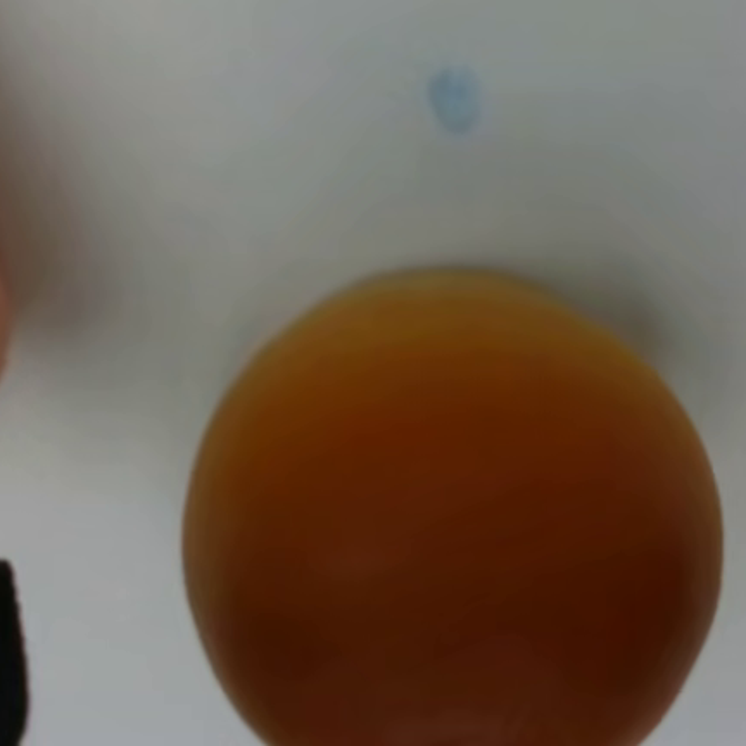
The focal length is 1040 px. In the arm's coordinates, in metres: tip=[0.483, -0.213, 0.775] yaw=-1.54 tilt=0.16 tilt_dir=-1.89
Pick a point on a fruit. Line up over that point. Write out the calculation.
Fruit: at (456, 505)
Going straight down, the gripper lands at: (425, 606)
Gap right in the image ≈ 0.004 m
Gap up in the image ≈ 0.011 m
Image right, in the arm's axes = (cos(yaw), sin(yaw)) = (cos(-1.54), sin(-1.54)) = (0.031, -1.000)
Image up, in the arm's axes = (-sin(yaw), cos(yaw)) = (1.000, 0.031)
Move = gap right × image right + gap up × image up = 0.004 × (0.031, -1.000) + 0.011 × (1.000, 0.031) = (0.011, -0.004) m
Goal = tip + move = (0.483, -0.213) + (0.011, -0.004) = (0.494, -0.217) m
Distance to move = √(0.011² + (-0.004)²) = 0.012 m
Lined up before the move (within 0.02 m)? 0.012 < 0.02, so yes
